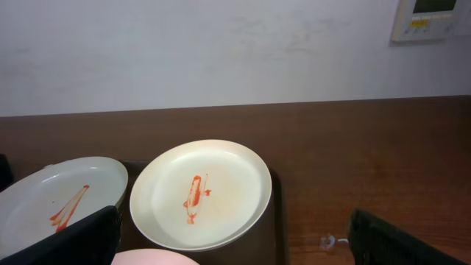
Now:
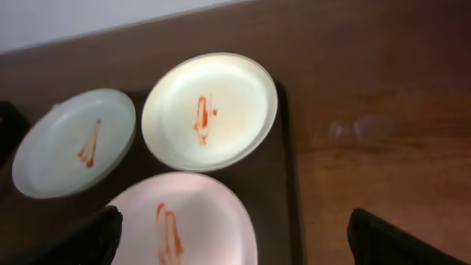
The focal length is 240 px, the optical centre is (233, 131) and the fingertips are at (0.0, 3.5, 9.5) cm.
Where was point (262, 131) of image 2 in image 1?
[253, 216]
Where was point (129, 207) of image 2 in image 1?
out of view
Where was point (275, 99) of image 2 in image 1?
[269, 186]
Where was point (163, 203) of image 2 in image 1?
out of view
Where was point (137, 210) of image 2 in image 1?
out of view
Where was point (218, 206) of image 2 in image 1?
out of view
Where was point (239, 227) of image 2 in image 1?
out of view
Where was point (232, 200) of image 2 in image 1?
out of view
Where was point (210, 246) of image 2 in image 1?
out of view
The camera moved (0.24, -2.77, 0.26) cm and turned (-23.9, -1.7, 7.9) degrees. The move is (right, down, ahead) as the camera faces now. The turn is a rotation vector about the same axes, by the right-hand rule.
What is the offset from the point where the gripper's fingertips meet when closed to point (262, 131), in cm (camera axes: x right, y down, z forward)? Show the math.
Same point in image 1: (253, 216)
Lens distortion: small
Without the rotation = (253, 216) rotated by (23.9, 1.7, -7.9) degrees = (263, 109)
Parallax in y = 109 - 131 = -22 px
Pixels from centre = 109 - 131 = -22 px
Depth = (focal length × move down - pixels from centre × move ahead) / parallax = (240 × (-2.77) - (-22) × 0.26) / (-22) = (-664.8 - (-5.72)) / (-22) = -659.08 / (-22) = 30.0 cm
Right of the camera = (x - centre x) × depth / focal length = (262 - 233) × 30.0 / 240 = 3.6 cm
Down from the camera = (y - centre y) × depth / focal length = (131 - 131) × 30.0 / 240 = 0.0 cm
Offset = (right, down, depth) - fingertips = (3.6, 0.0, 30.0) - (0.0, 3.5, 9.5) = (3.6, -3.5, 20.5) cm
Would the fingertips close on that exact spot? no
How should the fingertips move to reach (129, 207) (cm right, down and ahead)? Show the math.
Same point in image 1: out of view, so can't triangulate
Depth by eye ≈ 27.4 cm
Right of the camera = (x - centre x) × depth / focal length = (129 - 233) × 27.4 / 240 = -11.9 cm
Down from the camera = (y - centre y) × depth / focal length = (207 - 131) × 27.4 / 240 = 8.7 cm
Offset = (right, down, depth) - fingertips = (-11.9, 8.7, 27.4) - (0.0, 3.5, 9.5) = (-11.9, 5.2, 17.9) cm
Would the fingertips close on that exact spot? no
